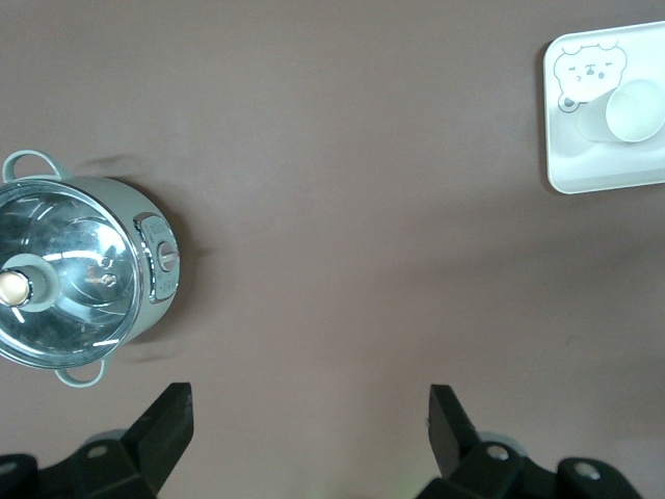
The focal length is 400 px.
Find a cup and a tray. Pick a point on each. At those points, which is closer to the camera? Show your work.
Cup: pixel (634, 113), depth ≈ 51.4 cm
Tray: pixel (566, 173), depth ≈ 59.4 cm
Comparison: 51.4 < 59.4
Answer: cup
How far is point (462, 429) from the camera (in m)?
0.118
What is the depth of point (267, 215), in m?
0.614
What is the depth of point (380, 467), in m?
0.679
